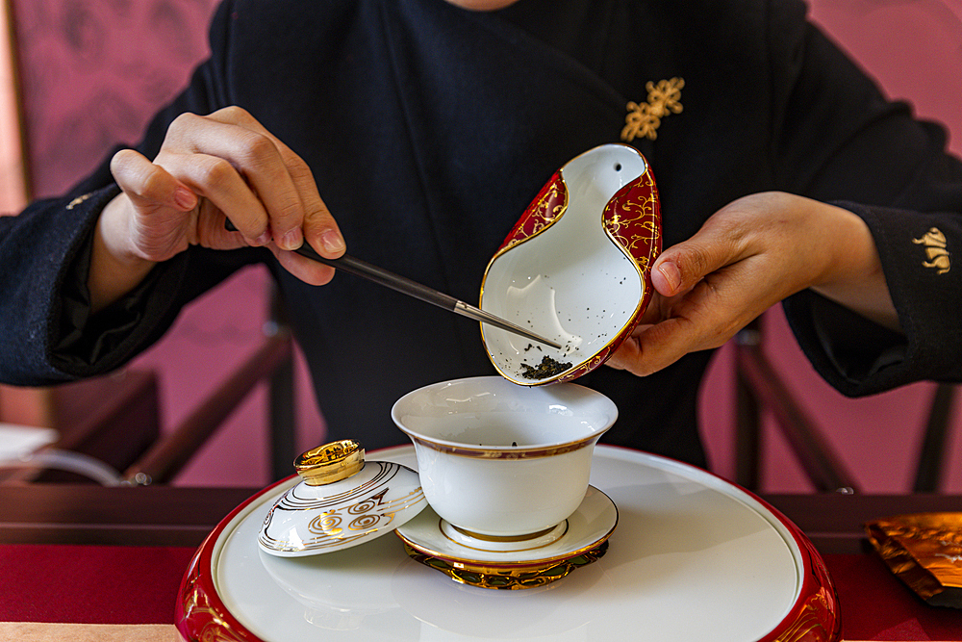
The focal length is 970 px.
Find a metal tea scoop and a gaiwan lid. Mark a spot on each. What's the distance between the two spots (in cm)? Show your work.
Metal tea scoop: pixel (415, 289), depth ≈ 46.6 cm
Gaiwan lid: pixel (340, 501), depth ≈ 40.9 cm
Gap in the image plane ≈ 9.6 cm
Depth gap = 46.6 − 40.9 = 5.7 cm
Straight-line distance = √(gap in the image plane² + depth gap²) = √(9.6² + 5.7²) = 11.2 cm
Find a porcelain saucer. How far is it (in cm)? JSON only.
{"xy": [514, 553], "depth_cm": 39.6}
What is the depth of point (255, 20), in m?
0.682
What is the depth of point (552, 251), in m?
0.550
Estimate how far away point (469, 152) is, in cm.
66.8
